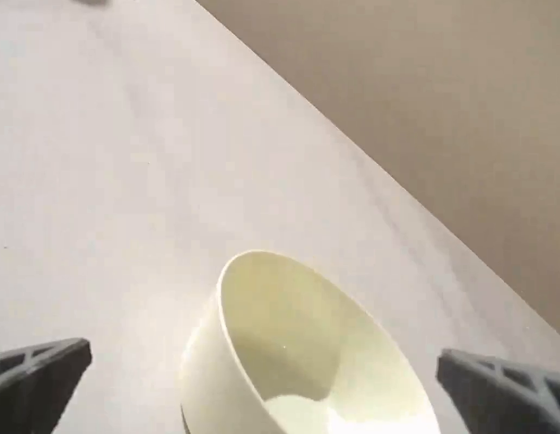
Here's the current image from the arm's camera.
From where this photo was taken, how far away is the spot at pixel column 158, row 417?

around 191 mm

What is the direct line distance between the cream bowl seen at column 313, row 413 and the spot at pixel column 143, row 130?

around 221 mm

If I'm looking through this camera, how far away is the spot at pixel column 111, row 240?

around 250 mm

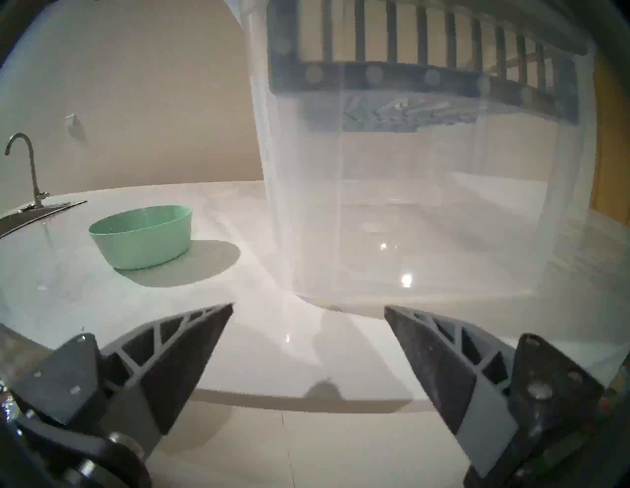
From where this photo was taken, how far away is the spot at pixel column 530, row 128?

around 127 mm

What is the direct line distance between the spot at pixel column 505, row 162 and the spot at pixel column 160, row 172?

around 1402 mm

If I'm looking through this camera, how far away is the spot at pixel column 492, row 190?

around 148 mm

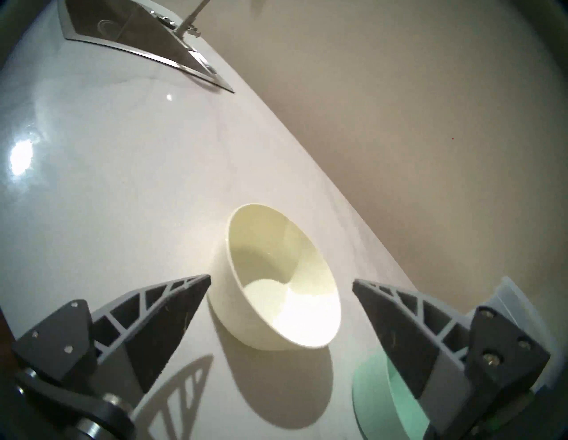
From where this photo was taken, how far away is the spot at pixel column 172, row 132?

around 238 mm

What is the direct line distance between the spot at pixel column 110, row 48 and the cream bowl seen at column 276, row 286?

around 404 mm

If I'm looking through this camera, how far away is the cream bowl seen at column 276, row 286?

around 209 mm

